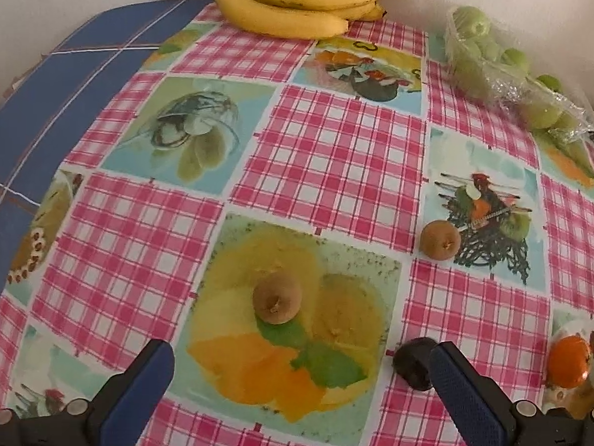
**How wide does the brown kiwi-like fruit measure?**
26 mm

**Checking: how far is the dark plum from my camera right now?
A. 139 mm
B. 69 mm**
A

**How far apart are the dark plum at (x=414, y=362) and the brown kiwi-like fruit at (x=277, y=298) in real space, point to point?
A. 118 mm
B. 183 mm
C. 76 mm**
C

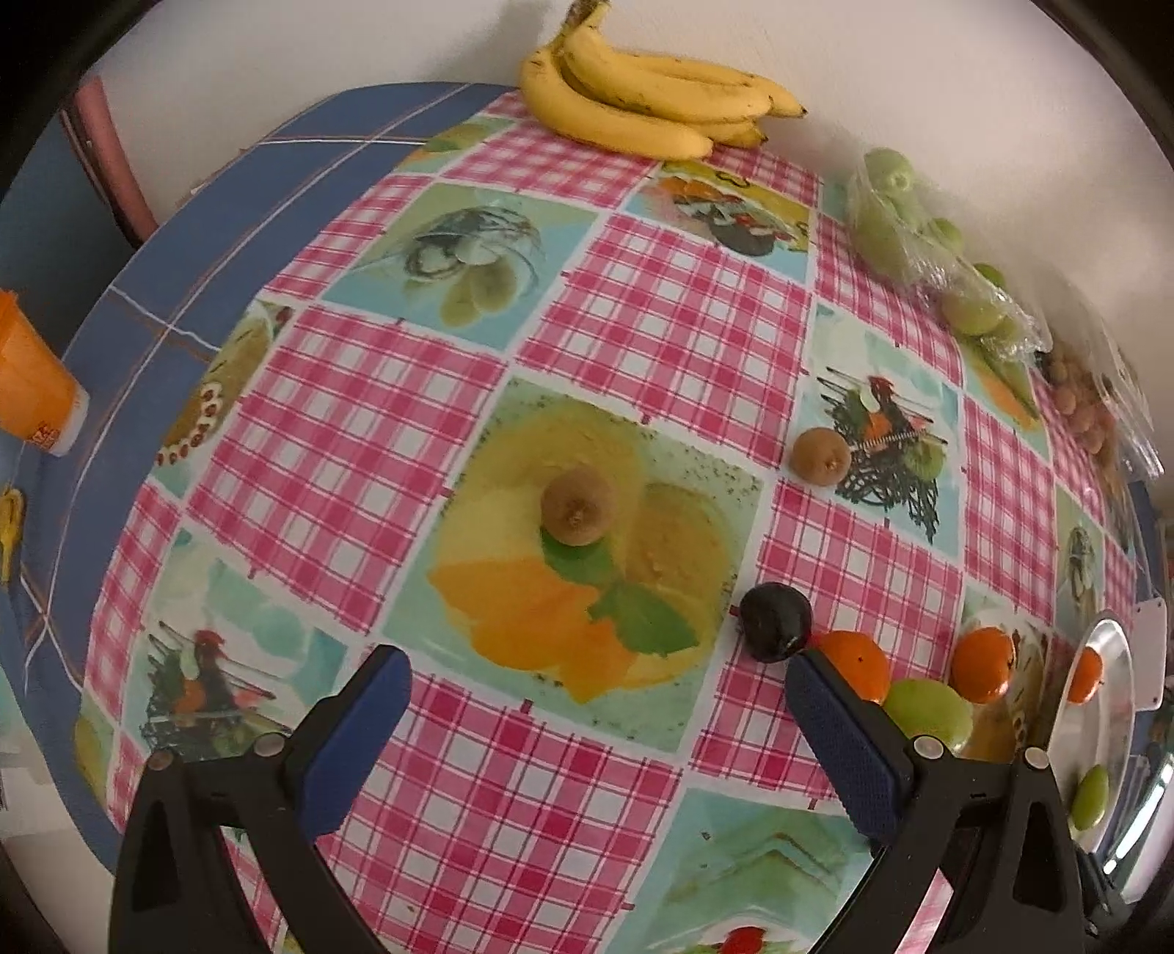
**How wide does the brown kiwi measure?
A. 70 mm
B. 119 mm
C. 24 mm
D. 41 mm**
C

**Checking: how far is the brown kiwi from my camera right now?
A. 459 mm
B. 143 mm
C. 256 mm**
B

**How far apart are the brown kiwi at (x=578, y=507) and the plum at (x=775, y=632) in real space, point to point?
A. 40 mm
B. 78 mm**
B

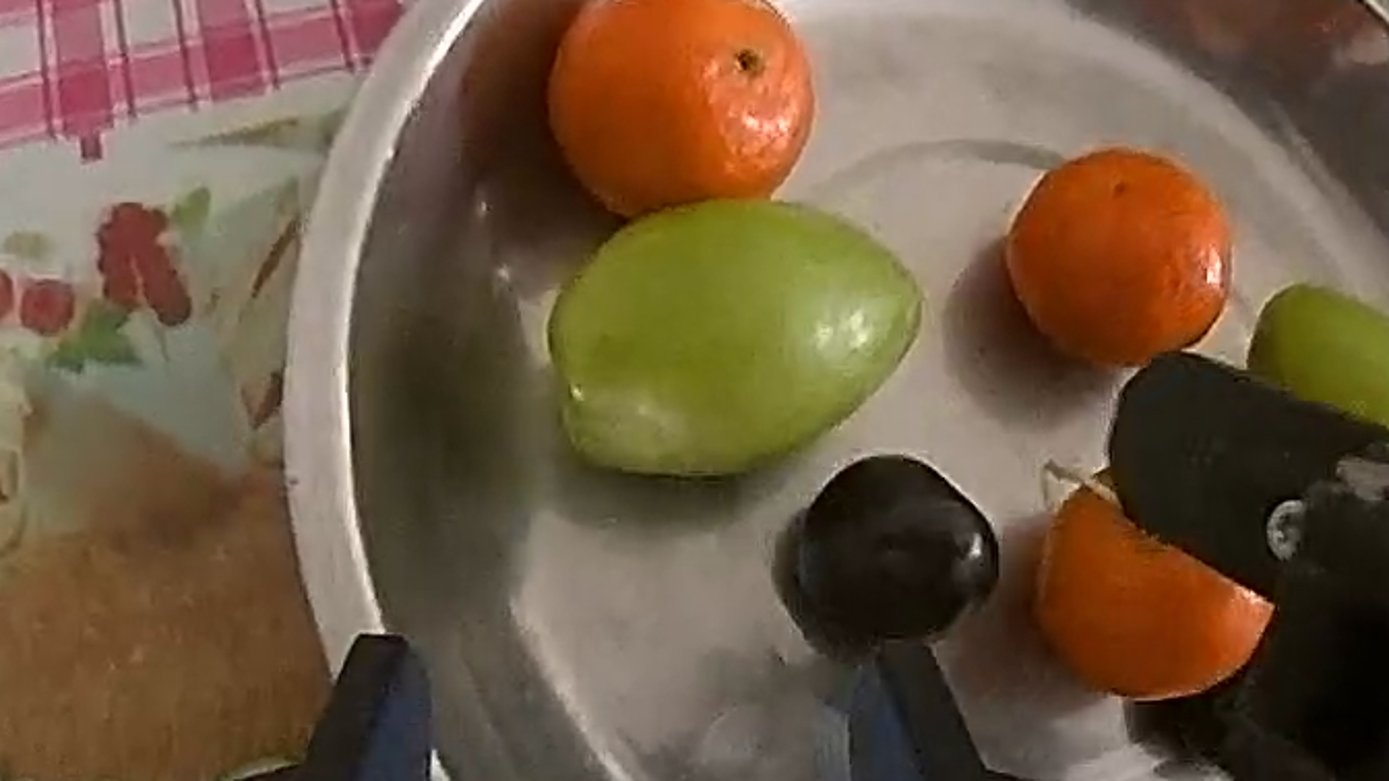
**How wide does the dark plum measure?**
31 mm

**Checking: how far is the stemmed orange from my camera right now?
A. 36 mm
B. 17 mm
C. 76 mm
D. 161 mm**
D

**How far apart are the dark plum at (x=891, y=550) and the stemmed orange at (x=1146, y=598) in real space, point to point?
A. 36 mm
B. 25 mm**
A

